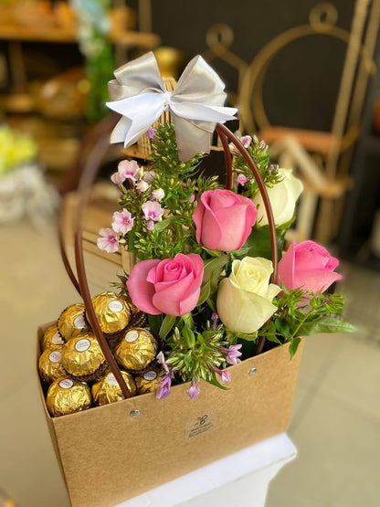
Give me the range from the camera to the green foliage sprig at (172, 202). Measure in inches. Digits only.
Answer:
20.5
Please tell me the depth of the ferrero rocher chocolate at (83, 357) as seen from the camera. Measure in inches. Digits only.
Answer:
20.2
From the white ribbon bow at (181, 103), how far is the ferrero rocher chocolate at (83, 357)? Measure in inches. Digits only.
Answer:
8.1
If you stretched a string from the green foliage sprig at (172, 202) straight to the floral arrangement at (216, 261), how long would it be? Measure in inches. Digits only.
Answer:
2.3
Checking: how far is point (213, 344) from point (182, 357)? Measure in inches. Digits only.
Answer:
1.0
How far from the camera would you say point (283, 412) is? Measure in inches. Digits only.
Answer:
24.4
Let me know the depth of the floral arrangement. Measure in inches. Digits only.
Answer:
20.4
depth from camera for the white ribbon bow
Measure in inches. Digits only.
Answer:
18.8
